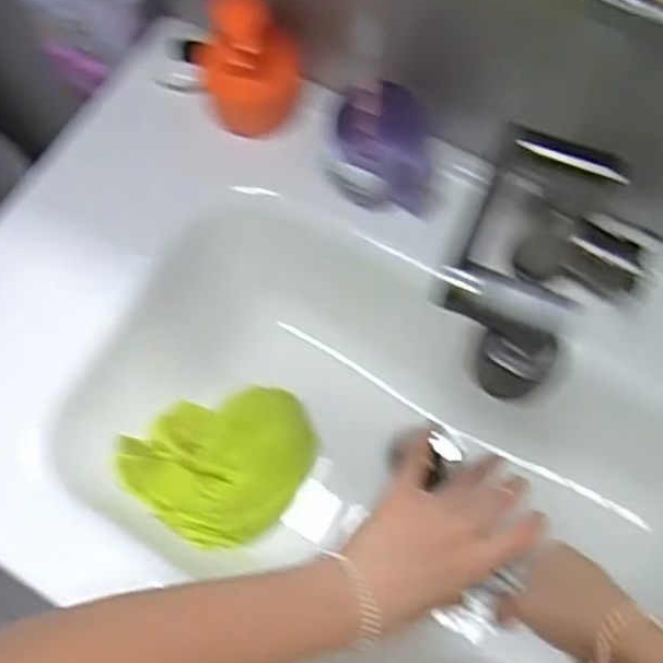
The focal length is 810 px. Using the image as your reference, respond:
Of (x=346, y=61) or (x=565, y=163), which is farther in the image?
(x=346, y=61)

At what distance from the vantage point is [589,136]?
666 millimetres

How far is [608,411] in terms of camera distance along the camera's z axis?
710 millimetres

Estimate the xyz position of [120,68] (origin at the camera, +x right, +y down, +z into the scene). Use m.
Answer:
(-0.193, -0.242, 0.725)

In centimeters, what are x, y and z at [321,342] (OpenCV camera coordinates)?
(-1.0, 1.1, 77.0)

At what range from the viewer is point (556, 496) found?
71.4 cm

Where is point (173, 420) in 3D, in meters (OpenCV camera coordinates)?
(-0.137, 0.077, 0.696)

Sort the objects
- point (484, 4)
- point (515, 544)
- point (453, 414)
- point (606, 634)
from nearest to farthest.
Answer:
point (606, 634), point (515, 544), point (484, 4), point (453, 414)

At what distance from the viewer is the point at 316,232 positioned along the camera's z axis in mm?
748

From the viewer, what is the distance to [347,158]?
2.108 feet

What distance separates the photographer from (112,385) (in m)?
0.667

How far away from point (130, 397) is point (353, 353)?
0.217 meters

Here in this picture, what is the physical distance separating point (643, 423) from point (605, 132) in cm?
24.1

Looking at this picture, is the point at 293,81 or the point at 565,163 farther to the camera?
the point at 293,81

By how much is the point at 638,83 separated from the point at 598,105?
0.032m

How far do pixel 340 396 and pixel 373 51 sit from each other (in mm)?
316

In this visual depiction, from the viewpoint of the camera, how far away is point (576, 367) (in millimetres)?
725

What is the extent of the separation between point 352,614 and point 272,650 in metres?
0.054

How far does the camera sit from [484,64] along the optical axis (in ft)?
2.156

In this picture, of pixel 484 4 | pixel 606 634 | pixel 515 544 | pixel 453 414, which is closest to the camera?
pixel 606 634

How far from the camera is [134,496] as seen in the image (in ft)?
2.141

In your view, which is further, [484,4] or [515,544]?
[484,4]

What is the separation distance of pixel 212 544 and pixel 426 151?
363 millimetres
